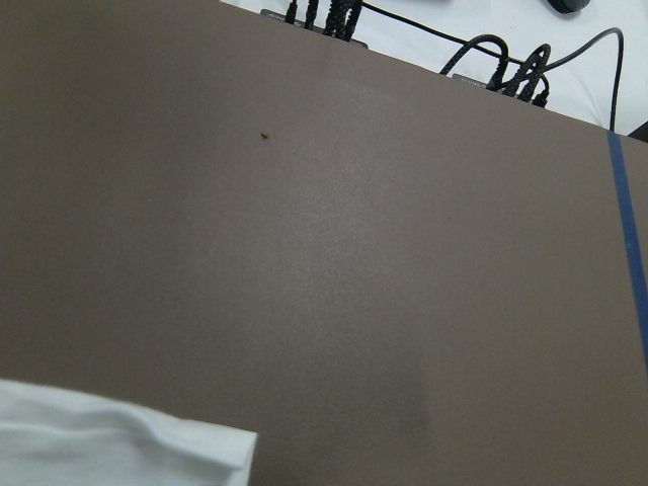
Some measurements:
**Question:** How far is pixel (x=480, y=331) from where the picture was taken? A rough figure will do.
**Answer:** approx. 8 inches

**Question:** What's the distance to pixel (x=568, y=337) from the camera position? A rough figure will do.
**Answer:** approx. 9 inches

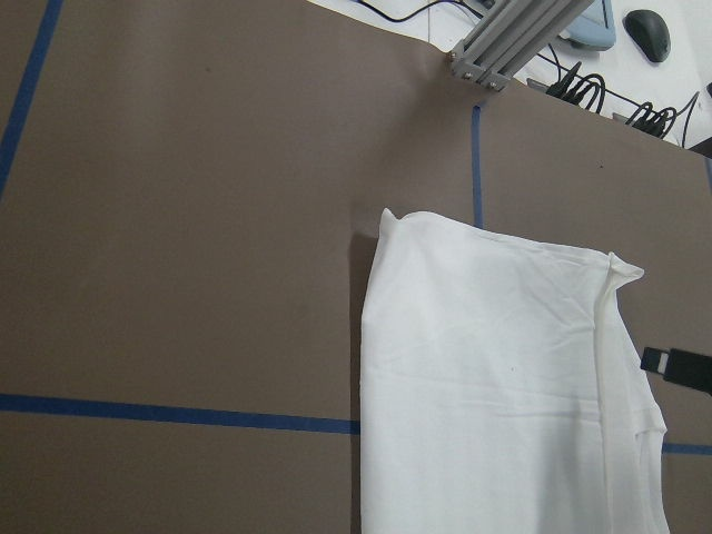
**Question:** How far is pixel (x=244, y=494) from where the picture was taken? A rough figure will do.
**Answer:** approx. 14 inches

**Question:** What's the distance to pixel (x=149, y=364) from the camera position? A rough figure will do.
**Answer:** approx. 14 inches

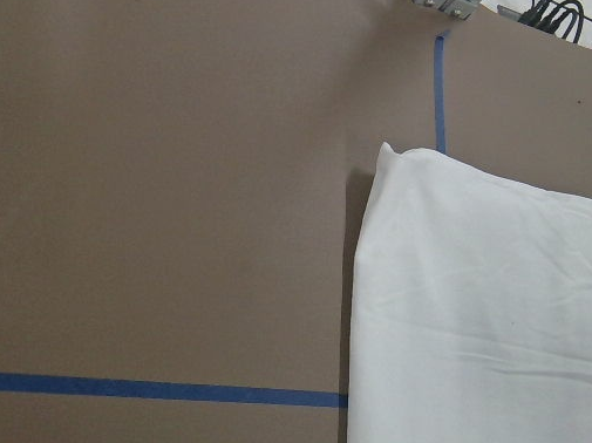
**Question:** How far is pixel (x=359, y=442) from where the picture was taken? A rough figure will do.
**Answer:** approx. 15 inches

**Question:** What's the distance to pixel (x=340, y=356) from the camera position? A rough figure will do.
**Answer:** approx. 16 inches

